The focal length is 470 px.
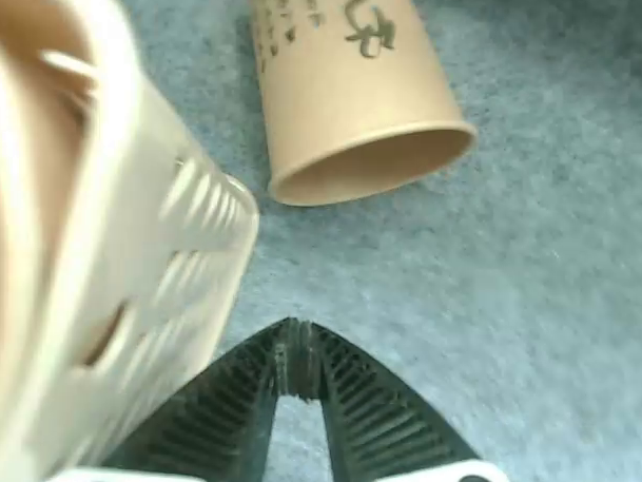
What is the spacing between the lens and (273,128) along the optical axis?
16.0 centimetres

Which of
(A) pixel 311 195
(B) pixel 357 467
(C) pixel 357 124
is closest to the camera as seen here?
(B) pixel 357 467

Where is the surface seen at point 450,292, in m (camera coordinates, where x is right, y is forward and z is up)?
(0.056, 0.205, -0.022)

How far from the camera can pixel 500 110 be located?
0.207 m

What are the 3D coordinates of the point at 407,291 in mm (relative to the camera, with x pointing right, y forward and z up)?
(37, 205, -22)

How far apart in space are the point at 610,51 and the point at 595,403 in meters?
0.156

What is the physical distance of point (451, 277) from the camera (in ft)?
0.673

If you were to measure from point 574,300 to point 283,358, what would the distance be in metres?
0.153

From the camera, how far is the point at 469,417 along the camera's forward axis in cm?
20.3

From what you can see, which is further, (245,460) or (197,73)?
(197,73)

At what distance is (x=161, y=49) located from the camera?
0.673 feet

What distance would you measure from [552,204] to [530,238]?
0.018 meters

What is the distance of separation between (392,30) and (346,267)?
0.095 metres

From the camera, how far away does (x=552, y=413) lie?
0.669ft

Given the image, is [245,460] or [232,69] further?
[232,69]

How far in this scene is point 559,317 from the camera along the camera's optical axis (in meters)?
0.206

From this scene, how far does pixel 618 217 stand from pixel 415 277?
0.095 meters

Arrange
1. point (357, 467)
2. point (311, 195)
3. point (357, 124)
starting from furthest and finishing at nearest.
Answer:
point (311, 195) > point (357, 124) > point (357, 467)

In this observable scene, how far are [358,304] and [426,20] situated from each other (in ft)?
0.418

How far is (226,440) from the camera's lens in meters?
0.085

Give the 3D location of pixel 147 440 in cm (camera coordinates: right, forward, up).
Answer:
(-3.0, 8.4, -3.4)

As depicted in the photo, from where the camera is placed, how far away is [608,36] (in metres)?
0.208
